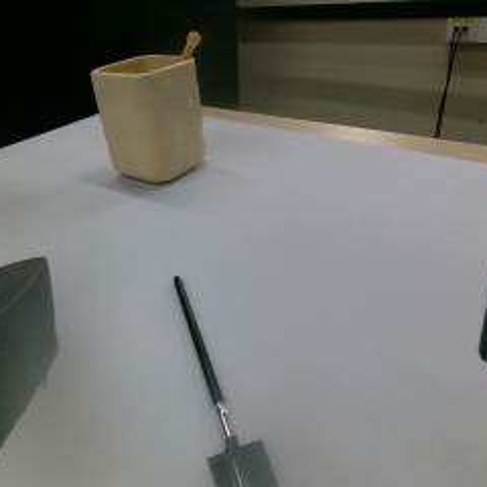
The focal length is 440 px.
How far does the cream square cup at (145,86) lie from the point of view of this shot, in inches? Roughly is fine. approximately 15 in
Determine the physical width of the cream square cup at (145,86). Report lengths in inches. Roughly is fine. approximately 4 in
